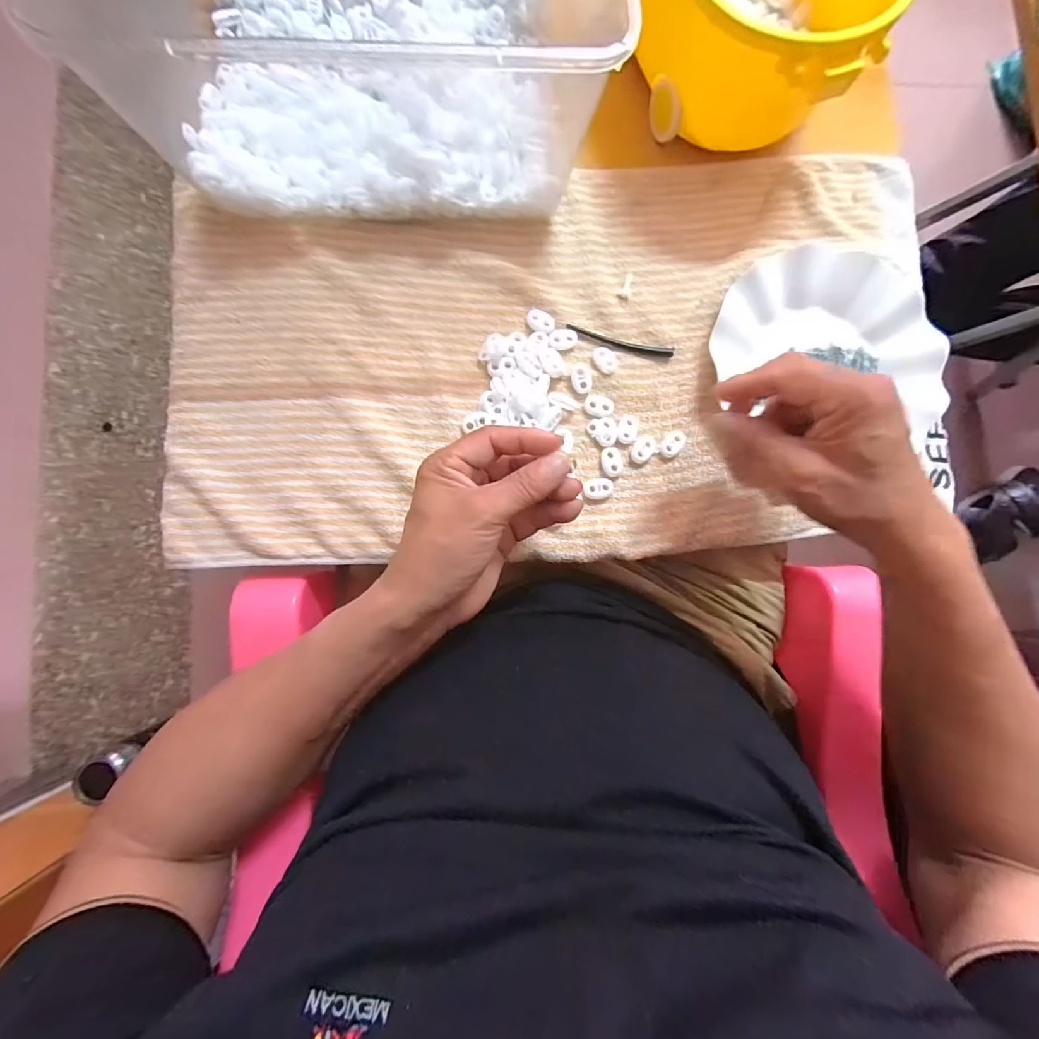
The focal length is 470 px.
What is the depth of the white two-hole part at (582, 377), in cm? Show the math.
Endpoints: (582, 363), (582, 395)
True size ~ 2.4 cm
Size in pixels = 395 - 363 = 32 px
Distance = focal length * true size / size in pixels = 470 * 2.4 / 32 = 35.2 cm
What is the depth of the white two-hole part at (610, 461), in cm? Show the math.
Endpoints: (612, 447), (612, 479)
True size ~ 2.5 cm
Size in pixels = 479 - 447 = 32 px
Distance = focal length * true size / size in pixels = 470 * 2.5 / 32 = 36.7 cm
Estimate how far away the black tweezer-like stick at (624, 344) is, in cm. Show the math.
Endpoints: (566, 327), (674, 353)
True size ~ 8.7 cm
Size in pixels = sqrt((674 - 566)**2 + (353 - 327)**2) = 111 px
Distance = focal length * true size / size in pixels = 470 * 8.7 / 111 = 36.8 cm
